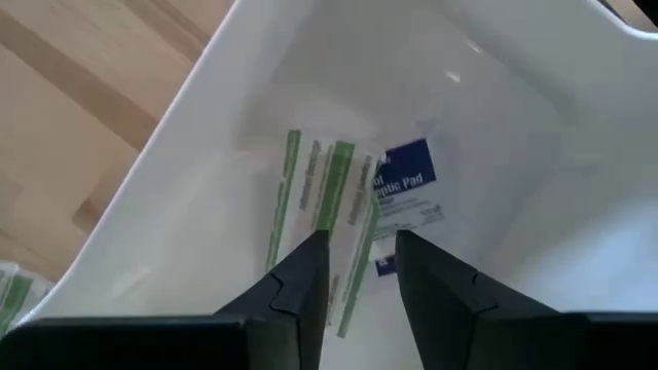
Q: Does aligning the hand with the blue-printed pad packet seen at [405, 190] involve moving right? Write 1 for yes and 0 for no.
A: 1
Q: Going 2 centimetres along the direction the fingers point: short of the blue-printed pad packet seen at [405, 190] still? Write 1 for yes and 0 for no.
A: 1
